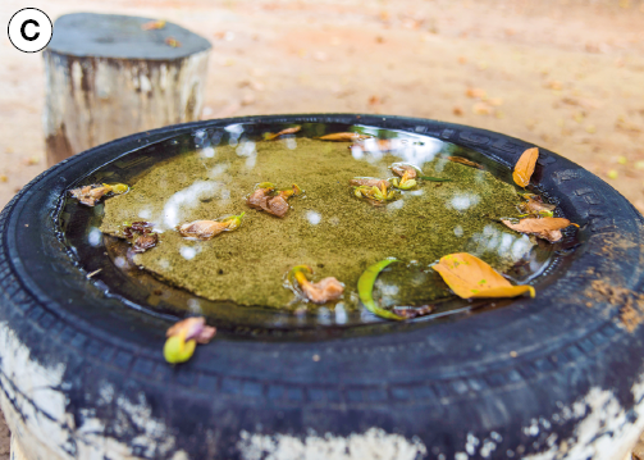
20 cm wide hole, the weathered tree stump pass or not no
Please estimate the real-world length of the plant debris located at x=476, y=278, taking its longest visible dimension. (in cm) about 8.0 cm
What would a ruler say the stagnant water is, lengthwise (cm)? about 42.7 cm
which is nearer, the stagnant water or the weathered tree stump the stagnant water
